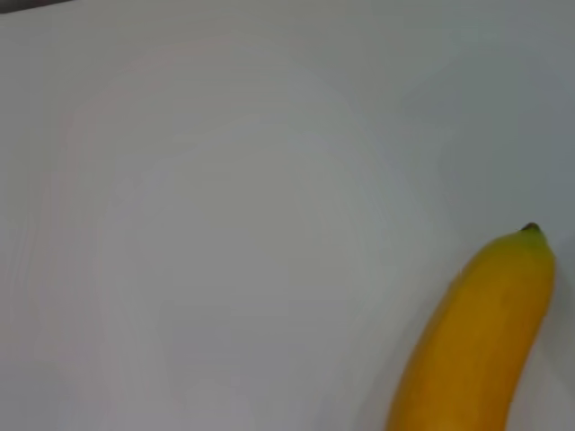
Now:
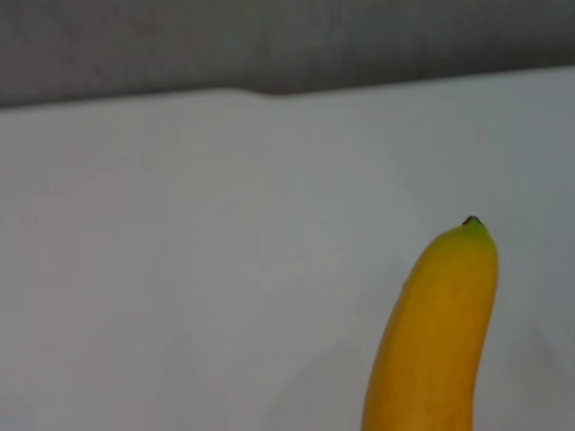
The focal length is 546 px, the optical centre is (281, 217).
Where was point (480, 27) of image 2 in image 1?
out of view
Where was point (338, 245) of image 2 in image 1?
[243, 129]
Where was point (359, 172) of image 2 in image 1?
[266, 46]
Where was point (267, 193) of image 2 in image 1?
[158, 81]
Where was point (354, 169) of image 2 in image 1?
[260, 43]
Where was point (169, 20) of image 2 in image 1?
out of view
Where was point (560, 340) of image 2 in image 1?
[494, 200]
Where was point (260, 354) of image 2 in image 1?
[154, 260]
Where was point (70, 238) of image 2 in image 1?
out of view
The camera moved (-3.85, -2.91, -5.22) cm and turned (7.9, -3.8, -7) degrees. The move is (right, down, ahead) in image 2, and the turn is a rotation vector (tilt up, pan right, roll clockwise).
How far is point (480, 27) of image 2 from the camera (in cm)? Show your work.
Match in image 1: out of view, so can't triangulate
Estimated depth: about 53.7 cm
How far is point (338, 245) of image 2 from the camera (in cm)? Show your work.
Match in image 1: (243, 129)
Lens distortion: small
With the camera's turn undone = (243, 129) rotated by (-7.9, 3.8, 7) degrees = (286, 203)
Disparity in x = 286 - 338 = -52 px
Pixels from centre = 286 - 281 = 5 px
Depth = (focal length * move right - pixels from centre * move ahead) / disparity = (546 * (-3.85) - 5 * (-5.22)) / (-52) = (-2102.1 - (-26.1)) / (-52) = -2076 / (-52) = 39.9 cm
